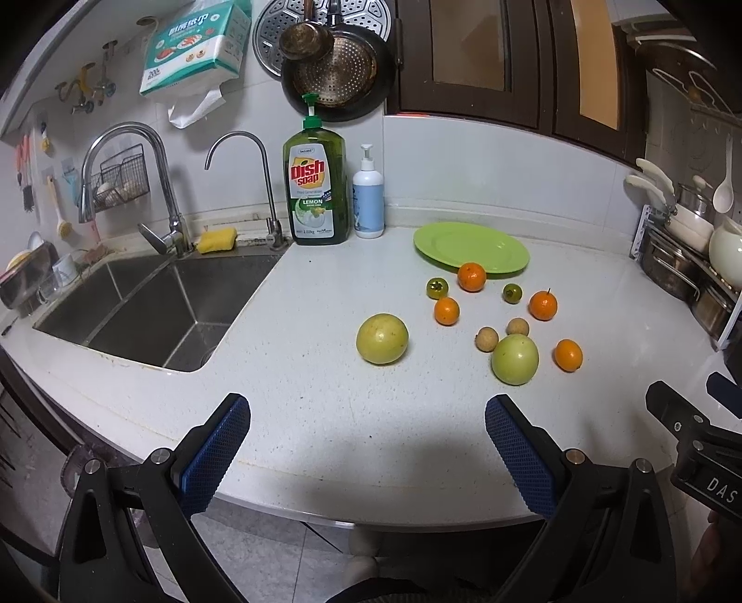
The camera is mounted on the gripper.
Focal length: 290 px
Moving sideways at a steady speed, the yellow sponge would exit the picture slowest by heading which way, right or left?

right

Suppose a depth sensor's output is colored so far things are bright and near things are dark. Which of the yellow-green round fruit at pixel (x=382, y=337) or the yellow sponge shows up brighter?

the yellow sponge

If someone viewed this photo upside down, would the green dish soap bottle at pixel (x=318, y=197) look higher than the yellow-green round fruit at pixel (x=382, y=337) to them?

no

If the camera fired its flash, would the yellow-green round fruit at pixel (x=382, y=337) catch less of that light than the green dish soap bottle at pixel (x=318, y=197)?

no

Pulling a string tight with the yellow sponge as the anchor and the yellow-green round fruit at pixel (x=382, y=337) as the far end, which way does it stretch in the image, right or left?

right

